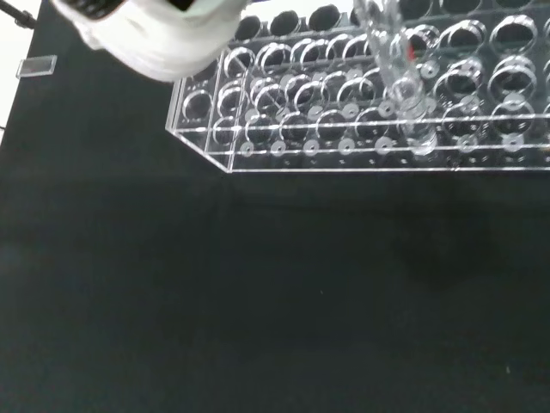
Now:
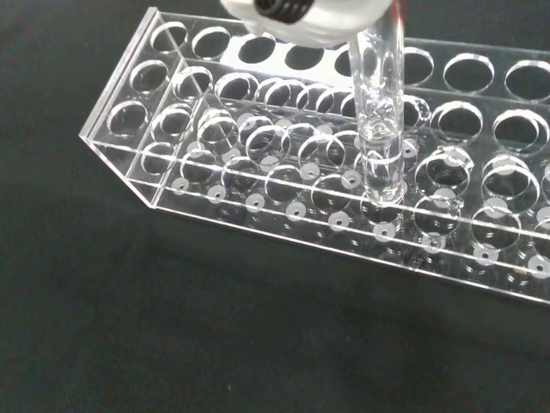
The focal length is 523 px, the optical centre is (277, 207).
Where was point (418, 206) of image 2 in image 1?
[445, 117]
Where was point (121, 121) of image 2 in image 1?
[192, 109]
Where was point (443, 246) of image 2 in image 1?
[476, 144]
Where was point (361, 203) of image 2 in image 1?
[398, 126]
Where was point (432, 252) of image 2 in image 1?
[468, 151]
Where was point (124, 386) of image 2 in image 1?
[245, 311]
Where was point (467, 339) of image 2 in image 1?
[509, 214]
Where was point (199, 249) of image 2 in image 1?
[275, 196]
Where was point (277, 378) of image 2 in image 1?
[361, 278]
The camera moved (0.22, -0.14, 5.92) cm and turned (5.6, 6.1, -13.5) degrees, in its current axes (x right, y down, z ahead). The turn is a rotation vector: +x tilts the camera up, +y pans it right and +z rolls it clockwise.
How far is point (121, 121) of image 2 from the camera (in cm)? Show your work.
Same point in image 1: (192, 109)
Lens distortion: small
With the camera's turn undone = (192, 109) rotated by (-5.6, -6.1, 13.5) degrees = (156, 136)
Parallax in x = 156 - 121 = 35 px
Pixels from centre = 156 - 277 = -121 px
Depth = (focal length · move right - pixels from centre · move ahead) / parallax = (523 · 0.22 - (-121) · 5.92) / 35 = (115.06 - (-716.32)) / 35 = 831.38 / 35 = 23.8 cm
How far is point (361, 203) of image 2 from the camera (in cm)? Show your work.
Same point in image 1: (398, 126)
Lens distortion: small
With the camera's turn undone = (398, 126) rotated by (-5.6, -6.1, 13.5) degrees = (349, 201)
Parallax in x = 349 - 361 = -12 px
Pixels from centre = 349 - 277 = 72 px
Depth = (focal length · move right - pixels from centre · move ahead) / parallax = (523 · 0.22 - 72 · 5.92) / (-12) = (115.06 - 426.24) / (-12) = -311.18 / (-12) = 25.9 cm
